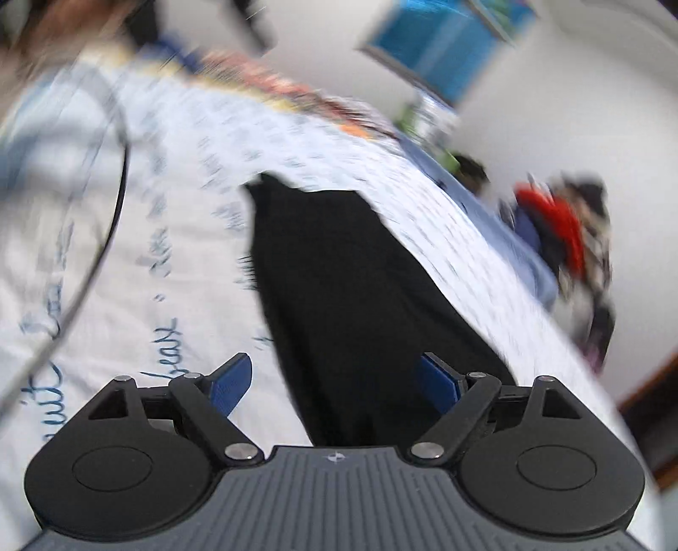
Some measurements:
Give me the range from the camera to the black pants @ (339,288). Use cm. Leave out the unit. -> 26.8
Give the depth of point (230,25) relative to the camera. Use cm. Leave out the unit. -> 141.4
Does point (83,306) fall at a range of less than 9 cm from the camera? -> Nope.
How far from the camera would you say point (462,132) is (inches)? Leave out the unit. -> 105.0
